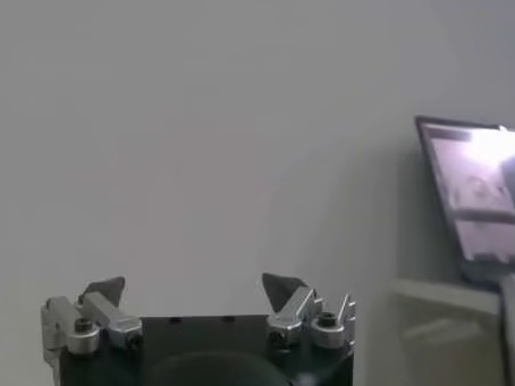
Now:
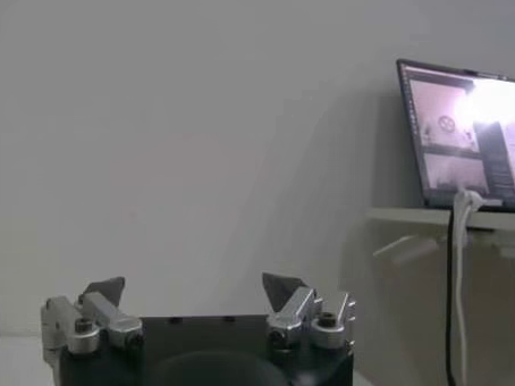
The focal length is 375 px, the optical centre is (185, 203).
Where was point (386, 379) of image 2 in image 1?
out of view
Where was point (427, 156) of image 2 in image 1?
[458, 222]
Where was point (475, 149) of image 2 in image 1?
[513, 212]
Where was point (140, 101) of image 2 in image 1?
[139, 168]
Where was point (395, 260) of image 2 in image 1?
[430, 341]
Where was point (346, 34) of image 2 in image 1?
[359, 91]
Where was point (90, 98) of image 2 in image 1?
[85, 166]
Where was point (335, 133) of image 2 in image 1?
[352, 196]
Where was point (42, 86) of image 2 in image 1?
[34, 155]
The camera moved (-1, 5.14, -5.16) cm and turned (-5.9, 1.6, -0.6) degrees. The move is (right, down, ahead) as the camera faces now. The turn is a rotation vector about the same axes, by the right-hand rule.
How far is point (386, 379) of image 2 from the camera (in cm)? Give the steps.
In image 1: out of view, so can't triangulate
Depth ≈ 65.9 cm
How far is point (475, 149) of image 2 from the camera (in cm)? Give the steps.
In image 1: (513, 212)
Lens distortion: too large to triangulate
Depth ≈ 61.2 cm
